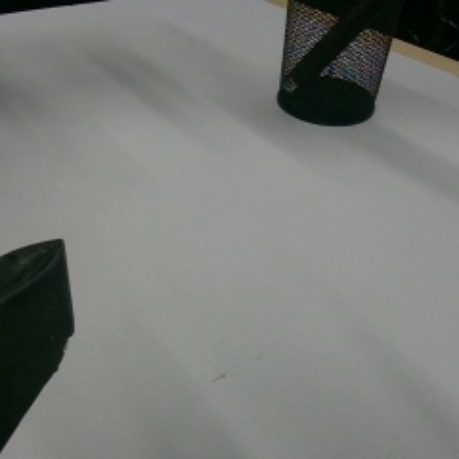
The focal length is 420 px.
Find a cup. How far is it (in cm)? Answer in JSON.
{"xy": [335, 62], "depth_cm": 29.9}
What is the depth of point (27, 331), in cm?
6.9
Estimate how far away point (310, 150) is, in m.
0.302
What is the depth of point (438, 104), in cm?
36.4
